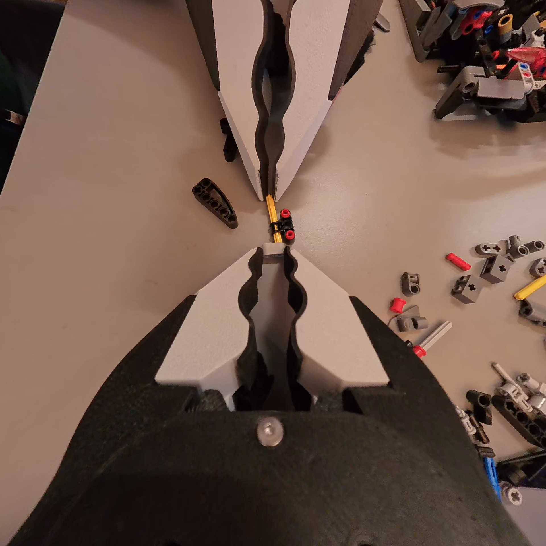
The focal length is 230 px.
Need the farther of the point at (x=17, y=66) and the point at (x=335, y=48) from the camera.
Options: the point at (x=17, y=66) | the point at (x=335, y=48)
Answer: the point at (x=17, y=66)
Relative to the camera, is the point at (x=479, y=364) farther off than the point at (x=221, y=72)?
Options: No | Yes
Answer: Yes
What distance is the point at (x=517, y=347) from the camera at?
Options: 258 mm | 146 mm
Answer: 146 mm
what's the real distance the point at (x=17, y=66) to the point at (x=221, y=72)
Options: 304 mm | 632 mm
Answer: 304 mm
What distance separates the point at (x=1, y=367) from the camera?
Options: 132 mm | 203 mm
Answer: 132 mm
